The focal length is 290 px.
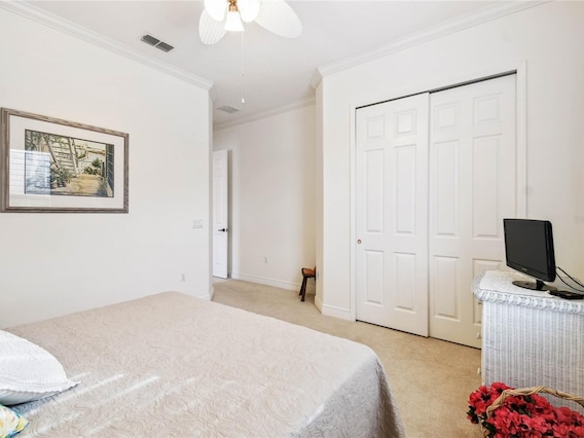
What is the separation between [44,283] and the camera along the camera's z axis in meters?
2.32

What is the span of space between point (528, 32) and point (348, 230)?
2156 mm

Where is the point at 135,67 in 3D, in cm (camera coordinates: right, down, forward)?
(-160, -155, 291)

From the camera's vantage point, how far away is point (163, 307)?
1779 mm

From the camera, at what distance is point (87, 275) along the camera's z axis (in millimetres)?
2571

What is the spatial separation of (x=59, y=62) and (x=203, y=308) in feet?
8.00

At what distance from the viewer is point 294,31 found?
6.54 feet

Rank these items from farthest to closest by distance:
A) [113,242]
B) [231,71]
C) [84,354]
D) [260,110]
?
[260,110], [231,71], [113,242], [84,354]

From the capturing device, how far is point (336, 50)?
292 centimetres

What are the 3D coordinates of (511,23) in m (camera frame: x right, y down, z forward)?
(1.72, -1.54, 2.35)

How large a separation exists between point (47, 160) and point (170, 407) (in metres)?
2.46

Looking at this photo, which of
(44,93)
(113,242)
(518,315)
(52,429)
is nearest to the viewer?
(52,429)

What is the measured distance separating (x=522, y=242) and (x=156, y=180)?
320cm

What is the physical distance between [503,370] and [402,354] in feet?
3.02

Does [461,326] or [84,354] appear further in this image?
[461,326]

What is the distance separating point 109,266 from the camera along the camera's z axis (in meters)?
2.72

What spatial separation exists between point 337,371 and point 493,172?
2.25 m

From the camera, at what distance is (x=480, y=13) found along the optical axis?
2.39 metres

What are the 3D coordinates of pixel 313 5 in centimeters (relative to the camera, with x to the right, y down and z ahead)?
(16, -166, 227)

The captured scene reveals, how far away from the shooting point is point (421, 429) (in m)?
1.60

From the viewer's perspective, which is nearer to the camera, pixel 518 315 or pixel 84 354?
pixel 84 354

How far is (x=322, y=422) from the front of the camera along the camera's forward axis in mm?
883
